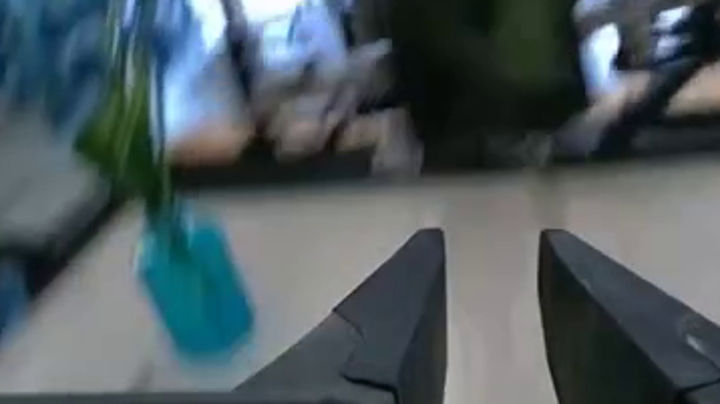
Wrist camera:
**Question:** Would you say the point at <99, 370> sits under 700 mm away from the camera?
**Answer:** Yes.

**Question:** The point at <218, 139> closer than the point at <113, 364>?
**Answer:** No.

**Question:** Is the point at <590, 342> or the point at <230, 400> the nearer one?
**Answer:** point at <230, 400>

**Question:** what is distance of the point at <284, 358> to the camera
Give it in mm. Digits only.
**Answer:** 69

